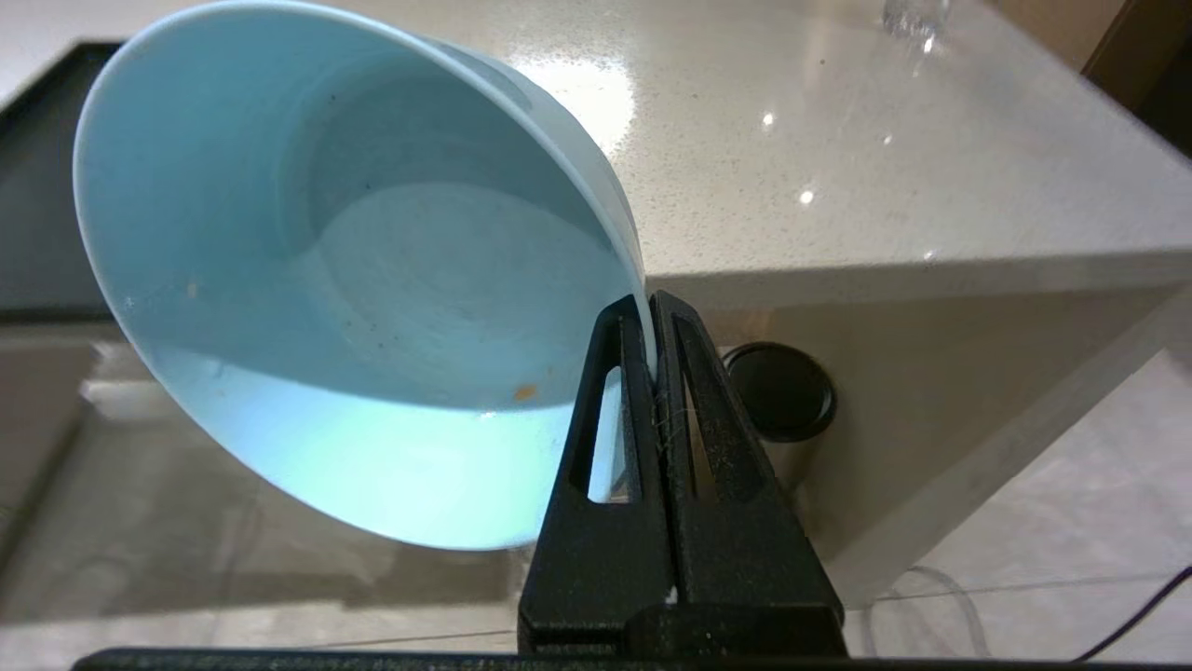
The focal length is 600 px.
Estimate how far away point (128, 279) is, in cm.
13.6
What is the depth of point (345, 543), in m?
1.125
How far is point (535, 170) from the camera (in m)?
0.154
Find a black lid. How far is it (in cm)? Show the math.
Position in the image: (780, 390)
Opposite edges: (762, 341), (810, 439)
Span in the image = sqrt((810 - 762)**2 + (439 - 341)**2) = 109 px
Physical span ~ 18.7 cm
Depth = focal length * physical span / span in the image = 600 * 18.7 / 109 = 102.9 cm
